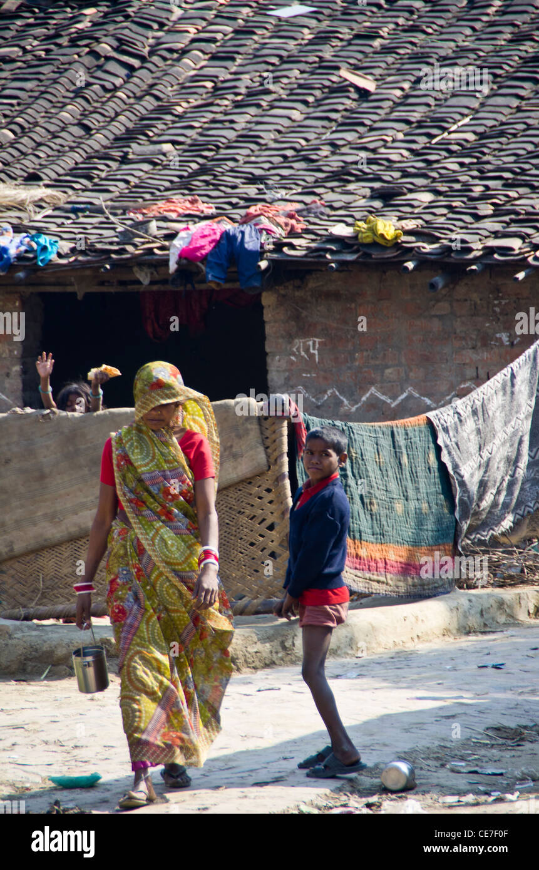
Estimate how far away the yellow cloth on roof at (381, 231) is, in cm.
1402.3
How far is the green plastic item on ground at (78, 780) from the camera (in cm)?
669.5
